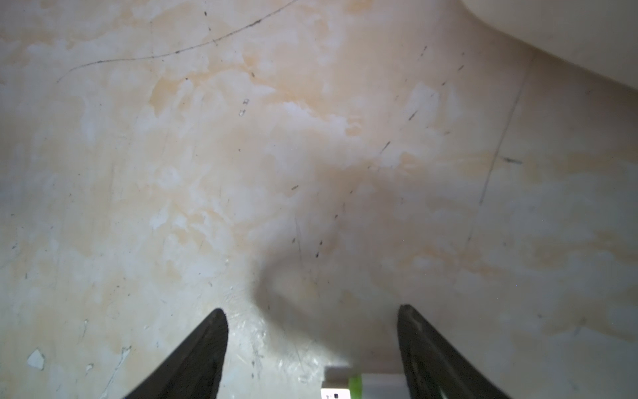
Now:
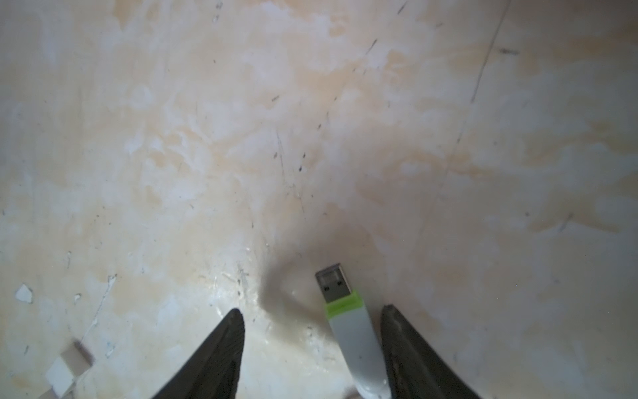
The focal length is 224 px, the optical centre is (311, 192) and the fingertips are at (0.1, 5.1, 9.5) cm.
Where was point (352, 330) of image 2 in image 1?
out of view
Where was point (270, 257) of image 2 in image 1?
[285, 341]
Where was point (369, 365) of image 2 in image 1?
out of view
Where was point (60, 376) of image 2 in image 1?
out of view
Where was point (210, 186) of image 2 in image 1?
[229, 266]
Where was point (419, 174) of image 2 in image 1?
[432, 269]
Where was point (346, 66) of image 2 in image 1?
[361, 163]
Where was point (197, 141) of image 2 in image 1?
[219, 221]
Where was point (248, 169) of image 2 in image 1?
[266, 251]
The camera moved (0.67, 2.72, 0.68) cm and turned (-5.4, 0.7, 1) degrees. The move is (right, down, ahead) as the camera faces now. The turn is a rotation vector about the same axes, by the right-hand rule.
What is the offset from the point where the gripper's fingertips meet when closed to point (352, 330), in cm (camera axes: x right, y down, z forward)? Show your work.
In image 1: out of view, so can't triangulate
Depth by eye ≈ 9.4 cm
Right of the camera ≈ 1.7 cm
Down from the camera ≈ 5.4 cm
From the fingertips = (right, down, depth) - fingertips = (1.7, 5.4, 9.4) - (0.1, 5.1, 9.5) = (1.6, 0.3, -0.1) cm
Between the fingers? yes
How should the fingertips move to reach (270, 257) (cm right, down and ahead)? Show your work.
In image 1: (285, 341)
Lens distortion: small, but non-square pixels can throw off triangulation
Depth by eye ≈ 10.5 cm
Right of the camera ≈ -1.9 cm
Down from the camera ≈ 2.8 cm
From the fingertips = (right, down, depth) - fingertips = (-1.9, 2.8, 10.5) - (0.1, 5.1, 9.5) = (-2.0, -2.3, 1.0) cm
Between the fingers? no
